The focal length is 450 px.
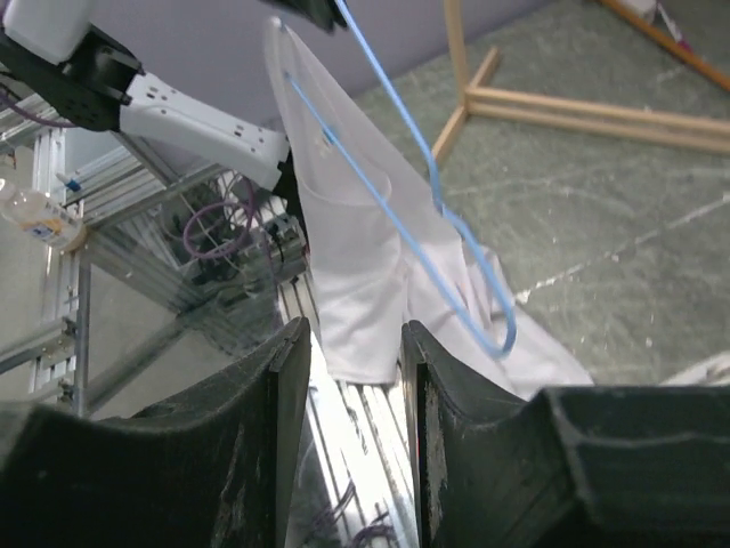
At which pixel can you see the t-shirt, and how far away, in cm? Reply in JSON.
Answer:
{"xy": [355, 287], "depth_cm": 57.7}

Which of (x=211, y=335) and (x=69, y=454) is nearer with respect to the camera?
(x=69, y=454)

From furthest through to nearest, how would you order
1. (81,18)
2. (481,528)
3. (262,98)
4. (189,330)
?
(189,330) → (262,98) → (81,18) → (481,528)

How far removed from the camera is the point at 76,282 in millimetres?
803

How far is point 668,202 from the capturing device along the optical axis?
0.570 m

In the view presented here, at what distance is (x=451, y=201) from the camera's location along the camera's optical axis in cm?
66.6

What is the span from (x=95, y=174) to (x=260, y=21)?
0.516m

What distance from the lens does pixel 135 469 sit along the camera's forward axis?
0.046 metres

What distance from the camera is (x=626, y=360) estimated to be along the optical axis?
19.44 inches

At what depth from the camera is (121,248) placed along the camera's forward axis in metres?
0.972

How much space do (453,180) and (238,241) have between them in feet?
2.406

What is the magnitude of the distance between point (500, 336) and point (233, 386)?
49.6 cm

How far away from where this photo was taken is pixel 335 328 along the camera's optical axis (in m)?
0.573

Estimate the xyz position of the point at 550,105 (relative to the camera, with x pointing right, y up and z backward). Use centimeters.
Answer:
(25.8, 24.0, -65.0)

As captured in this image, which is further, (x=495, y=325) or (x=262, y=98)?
(x=262, y=98)

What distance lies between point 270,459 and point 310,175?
0.425m

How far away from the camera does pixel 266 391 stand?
9.0 centimetres

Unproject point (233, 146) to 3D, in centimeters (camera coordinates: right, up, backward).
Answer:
(-17.3, 15.3, -55.1)
